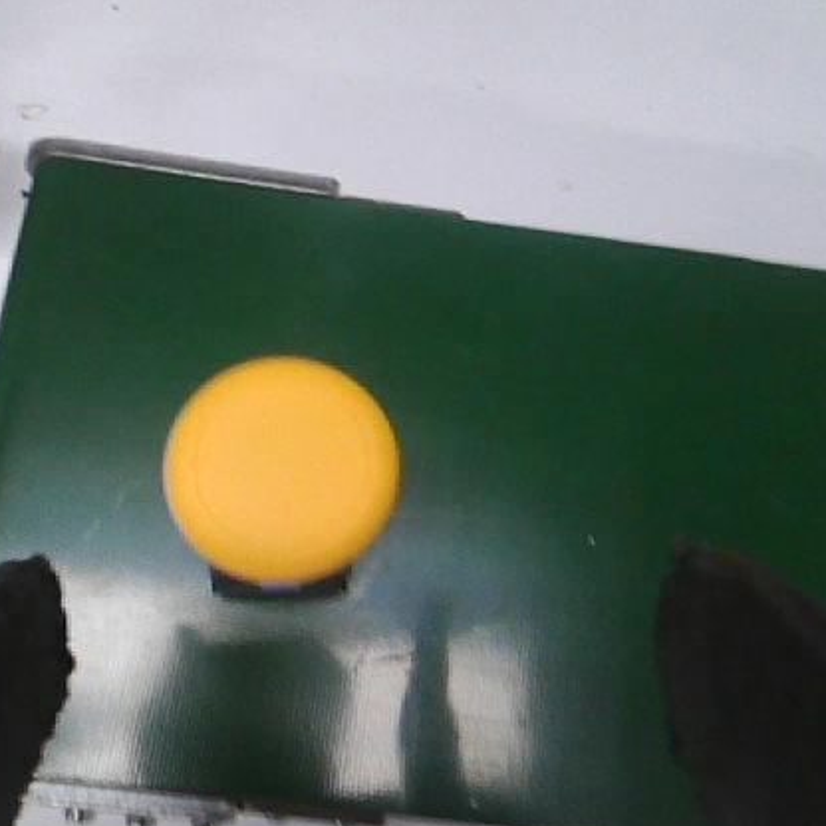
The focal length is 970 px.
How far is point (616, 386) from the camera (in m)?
0.24
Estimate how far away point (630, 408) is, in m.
0.24
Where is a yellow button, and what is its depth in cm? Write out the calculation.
Location: (280, 459)
Edge pixels: (280, 358), (280, 584)
Size in pixels = 584 − 358 = 226 px
Physical size ≈ 3.9 cm
Depth = focal length × physical size / size in pixels = 970 × 3.9 / 226 = 16.7 cm
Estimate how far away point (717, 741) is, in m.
0.10
